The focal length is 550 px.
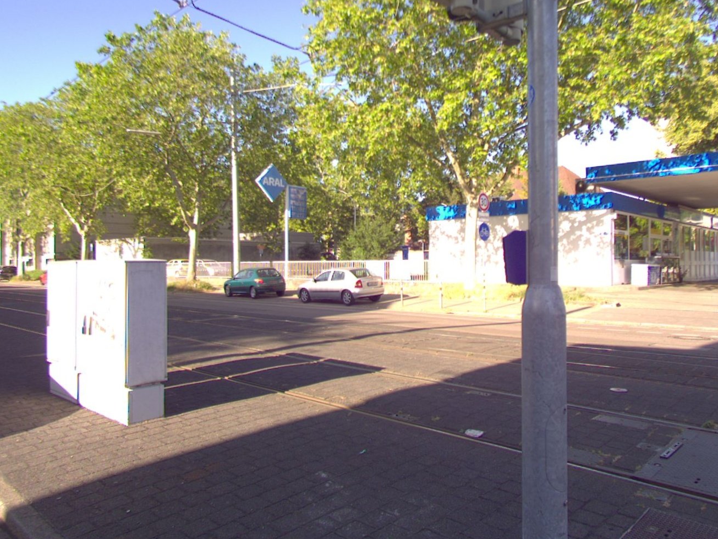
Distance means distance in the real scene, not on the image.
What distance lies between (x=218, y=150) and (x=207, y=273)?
26.6ft

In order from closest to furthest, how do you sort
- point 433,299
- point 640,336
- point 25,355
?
point 25,355
point 640,336
point 433,299

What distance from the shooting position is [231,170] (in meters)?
34.0

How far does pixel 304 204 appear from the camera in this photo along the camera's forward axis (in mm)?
32765

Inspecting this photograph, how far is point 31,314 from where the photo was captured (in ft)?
55.7

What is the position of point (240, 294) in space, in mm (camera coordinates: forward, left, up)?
(27103, 5694, -1158)

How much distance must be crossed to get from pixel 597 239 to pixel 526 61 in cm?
2272

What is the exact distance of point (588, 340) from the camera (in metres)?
9.54

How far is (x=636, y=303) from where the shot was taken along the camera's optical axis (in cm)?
1767

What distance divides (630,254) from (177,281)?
29.7m

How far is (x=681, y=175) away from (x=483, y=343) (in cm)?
1629

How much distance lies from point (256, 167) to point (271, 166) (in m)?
4.60

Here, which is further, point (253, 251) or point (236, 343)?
point (253, 251)

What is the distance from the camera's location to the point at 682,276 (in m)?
26.0

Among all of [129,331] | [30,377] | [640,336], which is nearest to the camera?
[129,331]

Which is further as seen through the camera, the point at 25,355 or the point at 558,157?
the point at 25,355

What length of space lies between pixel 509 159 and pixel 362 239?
1241 centimetres

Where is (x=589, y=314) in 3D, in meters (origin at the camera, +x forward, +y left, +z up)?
(15.68, -6.77, -1.28)

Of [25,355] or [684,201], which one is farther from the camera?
[684,201]

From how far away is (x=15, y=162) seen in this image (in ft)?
142

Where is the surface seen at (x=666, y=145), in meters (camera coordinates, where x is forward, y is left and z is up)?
(57.45, -33.51, 13.16)

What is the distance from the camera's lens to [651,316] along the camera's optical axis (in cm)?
1458

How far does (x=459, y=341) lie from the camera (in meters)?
9.66
